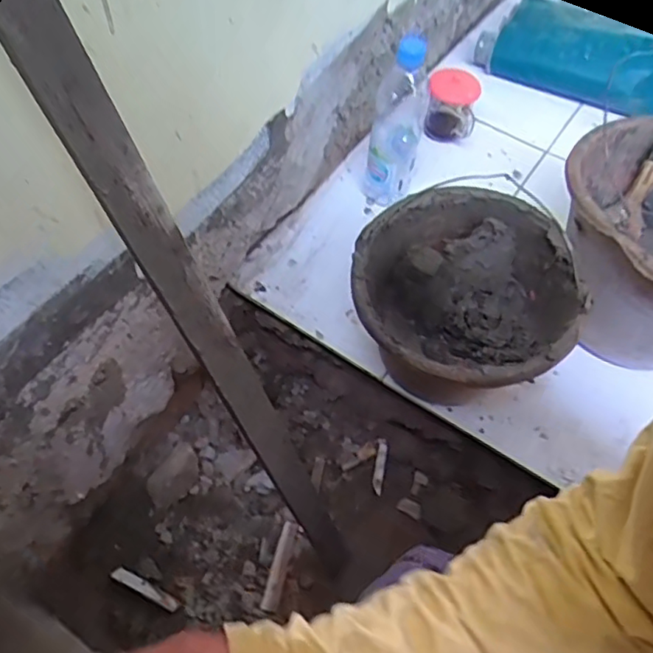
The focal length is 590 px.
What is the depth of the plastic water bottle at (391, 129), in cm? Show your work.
Edge pixels: (413, 32), (383, 206)
True size ≈ 23.6 cm
Apparent size = √((413 - 383)² + (206 - 32)²) = 177 px
Depth = focal length · true size / apparent size = 590 · 23.6 / 177 = 78.7 cm
